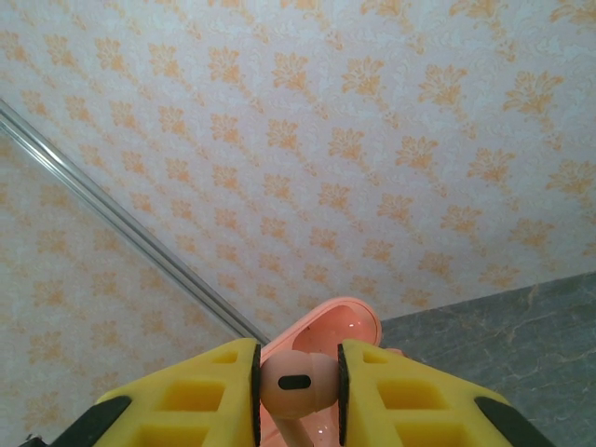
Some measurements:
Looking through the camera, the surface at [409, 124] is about 46.4 cm away.
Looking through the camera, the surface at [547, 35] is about 36.4 cm away.
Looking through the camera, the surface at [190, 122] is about 56.9 cm away.
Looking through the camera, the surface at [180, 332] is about 78.0 cm away.
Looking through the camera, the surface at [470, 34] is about 38.3 cm away.
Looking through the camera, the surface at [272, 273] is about 74.0 cm away.
